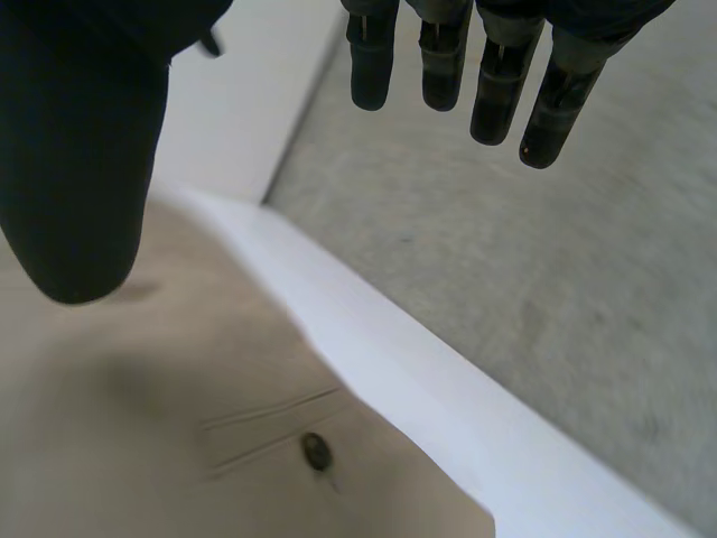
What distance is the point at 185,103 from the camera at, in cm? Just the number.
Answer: 72.9
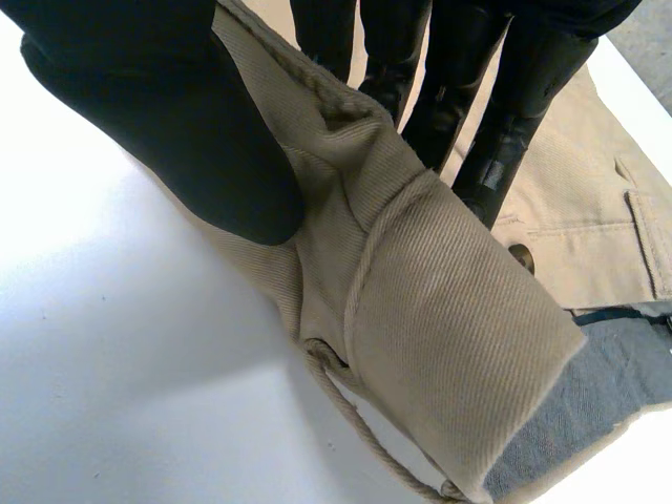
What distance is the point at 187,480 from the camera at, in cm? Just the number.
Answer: 22.4
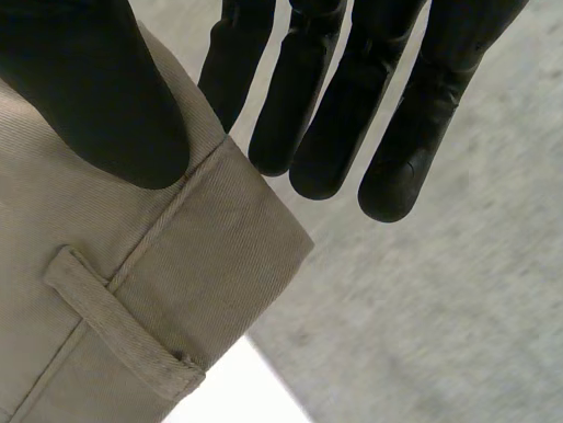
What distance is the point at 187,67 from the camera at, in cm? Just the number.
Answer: 79.5
